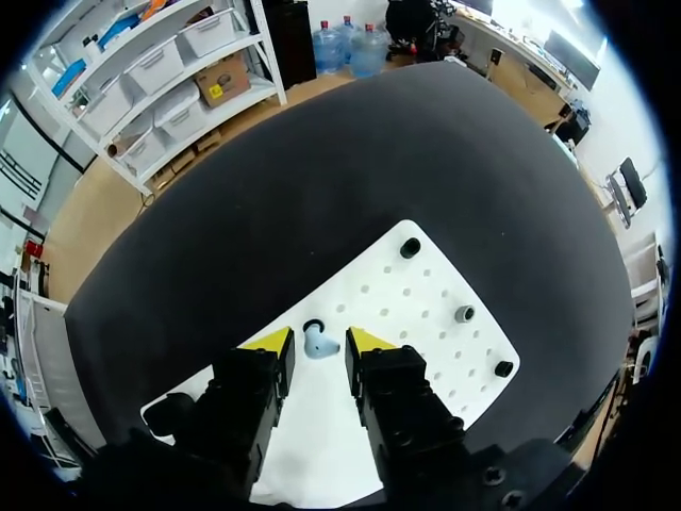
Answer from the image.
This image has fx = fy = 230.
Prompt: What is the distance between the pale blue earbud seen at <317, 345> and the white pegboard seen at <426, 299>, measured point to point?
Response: My estimate is 7.9 centimetres.

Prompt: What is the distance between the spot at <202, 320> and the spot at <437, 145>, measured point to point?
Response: My estimate is 26.1 centimetres.

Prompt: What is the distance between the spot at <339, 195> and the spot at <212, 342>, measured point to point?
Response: My estimate is 15.0 centimetres.

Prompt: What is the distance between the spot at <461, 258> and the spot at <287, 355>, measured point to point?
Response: My estimate is 13.8 centimetres.

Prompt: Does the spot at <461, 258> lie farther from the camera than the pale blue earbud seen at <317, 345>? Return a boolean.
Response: True

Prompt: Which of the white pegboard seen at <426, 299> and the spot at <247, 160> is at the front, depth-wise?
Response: I'd say the white pegboard seen at <426, 299>.

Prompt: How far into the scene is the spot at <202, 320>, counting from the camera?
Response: The spot at <202, 320> sits about 14.8 centimetres away.

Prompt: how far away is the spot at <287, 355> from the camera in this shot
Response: 9.0 centimetres.

